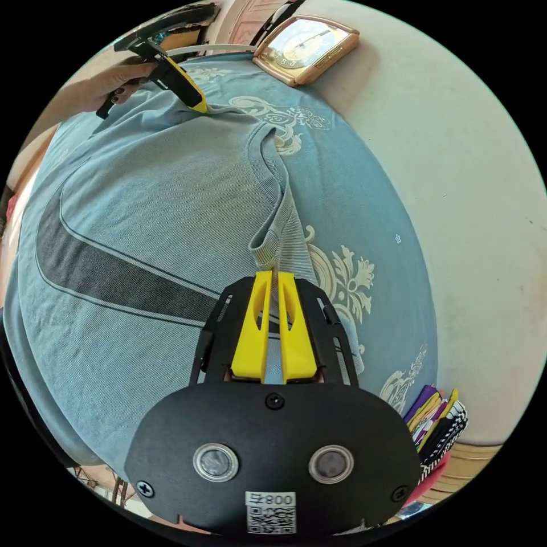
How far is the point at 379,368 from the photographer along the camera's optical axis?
281 mm

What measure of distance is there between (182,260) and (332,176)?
0.32 m

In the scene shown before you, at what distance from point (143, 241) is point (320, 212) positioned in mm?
274

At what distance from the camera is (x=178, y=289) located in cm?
17.5

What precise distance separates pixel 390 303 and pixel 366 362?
5.52 inches

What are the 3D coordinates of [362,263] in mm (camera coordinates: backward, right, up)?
(-282, 174, 26)

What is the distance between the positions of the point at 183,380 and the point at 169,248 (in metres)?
0.17

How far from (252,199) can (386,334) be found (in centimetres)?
38.5

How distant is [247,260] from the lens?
209 millimetres

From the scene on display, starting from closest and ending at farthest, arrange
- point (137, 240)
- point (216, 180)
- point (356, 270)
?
1. point (137, 240)
2. point (216, 180)
3. point (356, 270)

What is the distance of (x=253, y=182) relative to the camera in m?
0.22

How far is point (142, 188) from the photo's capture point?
16.6 cm

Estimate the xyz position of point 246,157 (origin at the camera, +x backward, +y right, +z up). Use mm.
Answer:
(-220, -45, 198)

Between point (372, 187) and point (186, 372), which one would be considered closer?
point (186, 372)

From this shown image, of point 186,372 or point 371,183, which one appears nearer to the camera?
point 186,372

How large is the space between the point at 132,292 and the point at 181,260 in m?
0.08

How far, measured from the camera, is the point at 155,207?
0.17m

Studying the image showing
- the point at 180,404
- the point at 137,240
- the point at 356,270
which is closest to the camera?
the point at 180,404

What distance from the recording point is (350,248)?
0.27m

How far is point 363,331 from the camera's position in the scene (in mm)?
271

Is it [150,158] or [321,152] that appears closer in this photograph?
[150,158]

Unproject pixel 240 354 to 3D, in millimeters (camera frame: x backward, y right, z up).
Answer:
(-64, -14, -34)

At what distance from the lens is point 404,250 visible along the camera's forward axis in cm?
34.0
